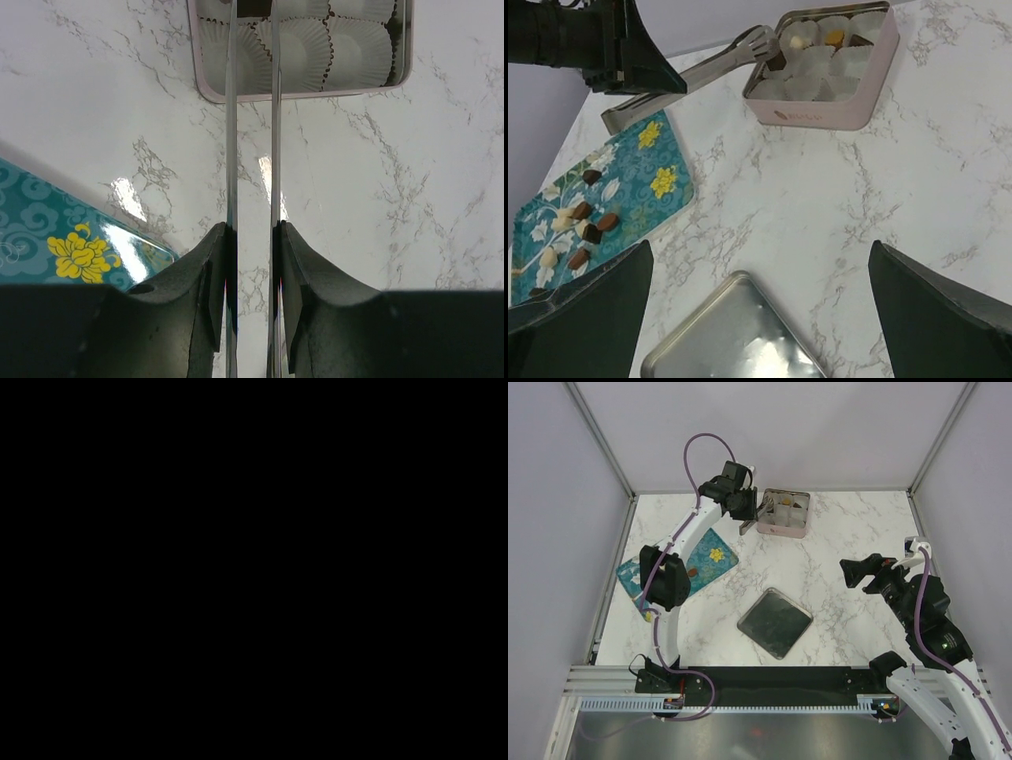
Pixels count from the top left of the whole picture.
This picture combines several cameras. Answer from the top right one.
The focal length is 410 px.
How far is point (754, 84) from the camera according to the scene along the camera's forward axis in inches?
24.37

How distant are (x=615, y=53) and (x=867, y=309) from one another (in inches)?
14.40

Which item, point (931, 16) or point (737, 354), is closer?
point (737, 354)

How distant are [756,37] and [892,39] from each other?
189mm

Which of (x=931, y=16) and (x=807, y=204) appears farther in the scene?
(x=931, y=16)

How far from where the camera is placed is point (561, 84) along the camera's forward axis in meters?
0.964

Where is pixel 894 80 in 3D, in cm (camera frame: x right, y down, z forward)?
(18.4, -14.7, 55.5)

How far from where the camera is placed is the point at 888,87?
1.821 feet

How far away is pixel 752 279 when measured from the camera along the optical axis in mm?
495

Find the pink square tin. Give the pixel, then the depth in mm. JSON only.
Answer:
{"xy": [820, 113], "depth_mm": 539}

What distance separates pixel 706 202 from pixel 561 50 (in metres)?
0.287

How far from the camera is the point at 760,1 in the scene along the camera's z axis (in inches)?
28.62

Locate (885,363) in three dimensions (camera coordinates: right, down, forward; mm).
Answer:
(121, 168, 387)

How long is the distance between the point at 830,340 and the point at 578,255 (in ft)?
1.413

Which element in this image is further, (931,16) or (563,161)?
(563,161)

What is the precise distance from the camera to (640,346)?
0.530m

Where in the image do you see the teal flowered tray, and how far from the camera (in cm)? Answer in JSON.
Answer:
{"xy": [672, 155], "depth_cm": 68.7}

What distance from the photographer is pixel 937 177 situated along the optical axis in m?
0.458

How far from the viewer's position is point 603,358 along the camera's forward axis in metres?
0.105
